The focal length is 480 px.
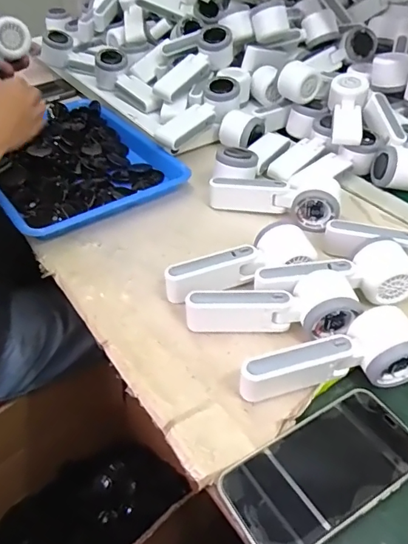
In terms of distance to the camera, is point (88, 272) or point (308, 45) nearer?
point (88, 272)

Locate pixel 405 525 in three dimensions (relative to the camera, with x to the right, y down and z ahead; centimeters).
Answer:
(14.8, 18.5, 37.0)

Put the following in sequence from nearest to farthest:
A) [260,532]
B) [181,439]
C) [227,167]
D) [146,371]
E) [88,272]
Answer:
[260,532]
[181,439]
[146,371]
[88,272]
[227,167]

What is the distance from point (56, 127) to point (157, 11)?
33.0 cm

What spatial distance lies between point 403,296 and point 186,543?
0.443m

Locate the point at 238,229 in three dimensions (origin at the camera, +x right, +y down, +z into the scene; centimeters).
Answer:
(4.5, -5.7, 63.5)

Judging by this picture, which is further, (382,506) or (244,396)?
(244,396)

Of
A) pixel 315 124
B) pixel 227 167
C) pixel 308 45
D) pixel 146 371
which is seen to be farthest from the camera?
pixel 308 45

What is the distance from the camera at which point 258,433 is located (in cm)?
41.7

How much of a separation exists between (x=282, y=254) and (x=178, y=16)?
617 millimetres

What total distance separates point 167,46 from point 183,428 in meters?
0.682

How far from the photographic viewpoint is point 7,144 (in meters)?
0.573

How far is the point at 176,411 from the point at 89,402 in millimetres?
540

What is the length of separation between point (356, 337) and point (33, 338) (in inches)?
18.09

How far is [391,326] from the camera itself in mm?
445

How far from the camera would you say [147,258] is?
1.889ft

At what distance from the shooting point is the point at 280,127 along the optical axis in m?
0.803

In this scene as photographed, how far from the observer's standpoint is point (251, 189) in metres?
0.627

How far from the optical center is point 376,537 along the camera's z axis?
364mm

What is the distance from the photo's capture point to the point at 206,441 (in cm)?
40.7

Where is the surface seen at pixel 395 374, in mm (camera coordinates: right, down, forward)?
(173, 92, 447)

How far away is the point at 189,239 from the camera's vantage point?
1.985 ft

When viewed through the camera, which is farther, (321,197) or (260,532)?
(321,197)
